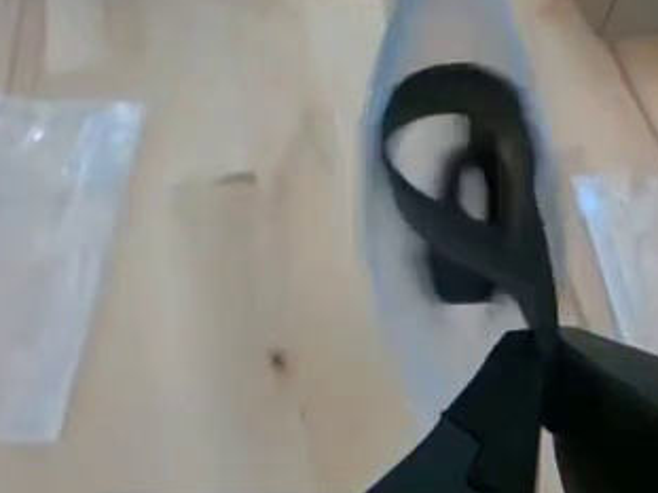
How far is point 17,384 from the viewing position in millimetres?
302

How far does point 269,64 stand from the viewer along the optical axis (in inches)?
14.99

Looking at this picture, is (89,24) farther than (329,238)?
Yes

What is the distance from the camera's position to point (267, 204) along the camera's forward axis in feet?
1.11

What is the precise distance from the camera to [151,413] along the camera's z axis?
0.29 m

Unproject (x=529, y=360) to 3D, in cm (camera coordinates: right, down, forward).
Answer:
(2.7, 1.5, 8.8)

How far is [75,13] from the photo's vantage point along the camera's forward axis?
1.303 ft

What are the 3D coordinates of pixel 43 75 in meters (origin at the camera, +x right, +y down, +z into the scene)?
(-0.139, -0.086, 0.376)

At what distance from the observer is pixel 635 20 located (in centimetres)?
38.2

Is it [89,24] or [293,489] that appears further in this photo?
[89,24]

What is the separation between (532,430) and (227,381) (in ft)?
0.79

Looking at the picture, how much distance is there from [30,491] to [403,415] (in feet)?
0.46

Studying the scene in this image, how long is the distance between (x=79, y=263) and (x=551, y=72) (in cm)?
26.3

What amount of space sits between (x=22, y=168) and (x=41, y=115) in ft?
0.10

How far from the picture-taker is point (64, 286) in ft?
1.05

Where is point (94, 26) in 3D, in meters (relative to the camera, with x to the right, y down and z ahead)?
(-0.121, -0.117, 0.392)

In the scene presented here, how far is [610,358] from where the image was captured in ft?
0.27

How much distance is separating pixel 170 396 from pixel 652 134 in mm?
279

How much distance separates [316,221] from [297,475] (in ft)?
0.38

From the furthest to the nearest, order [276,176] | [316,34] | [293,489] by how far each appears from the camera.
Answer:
[316,34] → [276,176] → [293,489]

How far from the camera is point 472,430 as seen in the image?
0.229 ft

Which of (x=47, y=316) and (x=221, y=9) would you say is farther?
(x=221, y=9)

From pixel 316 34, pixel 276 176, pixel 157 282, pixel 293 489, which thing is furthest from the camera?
pixel 316 34
